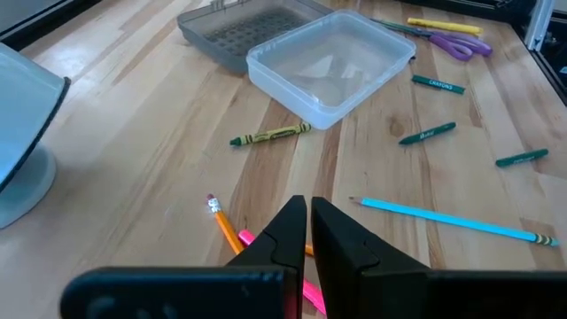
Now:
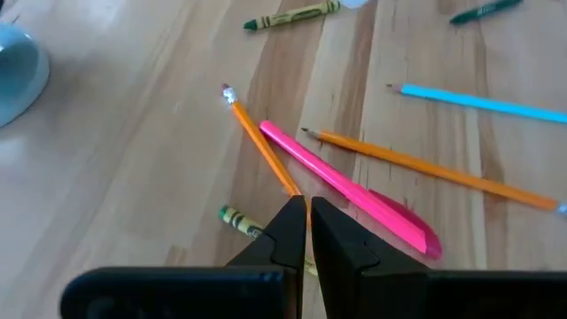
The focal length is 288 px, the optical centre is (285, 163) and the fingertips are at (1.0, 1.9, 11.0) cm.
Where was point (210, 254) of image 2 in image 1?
out of view
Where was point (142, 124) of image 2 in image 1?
[132, 230]
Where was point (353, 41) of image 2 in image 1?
[321, 156]
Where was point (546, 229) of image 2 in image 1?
out of view
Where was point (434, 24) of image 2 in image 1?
[387, 144]
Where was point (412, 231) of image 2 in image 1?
out of view
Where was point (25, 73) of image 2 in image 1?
[32, 181]
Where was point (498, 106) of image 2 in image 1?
[443, 218]
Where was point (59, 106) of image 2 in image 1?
[58, 212]
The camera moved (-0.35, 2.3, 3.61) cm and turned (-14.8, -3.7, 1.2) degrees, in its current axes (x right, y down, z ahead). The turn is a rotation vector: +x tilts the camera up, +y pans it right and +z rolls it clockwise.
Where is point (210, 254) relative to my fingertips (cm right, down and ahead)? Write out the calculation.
Match in image 1: out of view, so can't triangulate
Depth ≈ 16.9 cm
Right of the camera = (x - centre x) × depth / focal length = (210 - 285) × 16.9 / 288 = -4.4 cm
Down from the camera = (y - centre y) × depth / focal length = (254 - 163) × 16.9 / 288 = 5.3 cm
From the fingertips = (right, down, depth) - fingertips = (-4.4, 5.3, 16.9) - (1.0, 1.9, 11.0) = (-5.4, 3.4, 5.9) cm
Between the fingers? no
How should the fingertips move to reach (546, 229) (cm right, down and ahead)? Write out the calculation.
Match in image 1: out of view, so can't triangulate
Depth ≈ 18.2 cm
Right of the camera ≈ 16.7 cm
Down from the camera ≈ 4.2 cm
From the fingertips = (right, down, depth) - fingertips = (16.7, 4.2, 18.2) - (1.0, 1.9, 11.0) = (15.7, 2.3, 7.2) cm
Between the fingers? no
